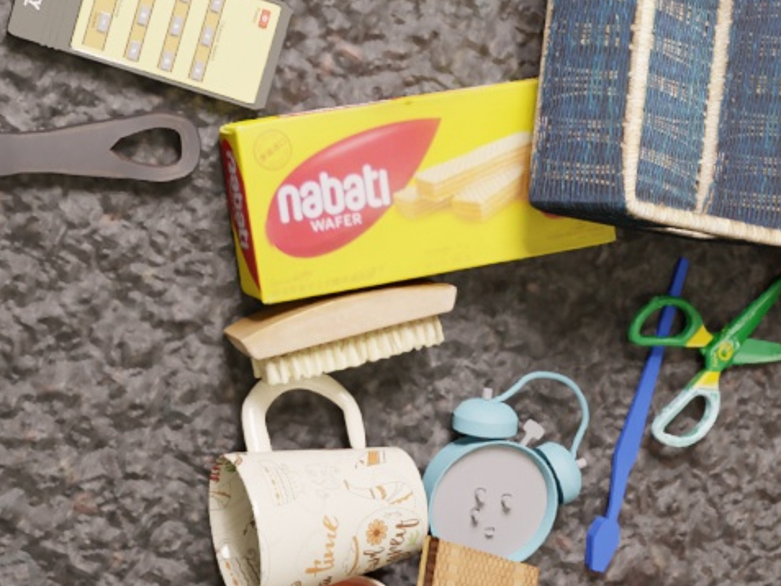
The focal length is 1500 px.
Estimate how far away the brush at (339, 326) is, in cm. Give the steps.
Edges: (229, 342), (456, 288)
Real size across the view: about 12.2 cm
Apparent size = sqrt((456 - 229)^2 + (342 - 288)^2) = 233 px
Distance from the camera = focal length * real size / apparent size = 1500 * 12.2 / 233 = 78.5 cm
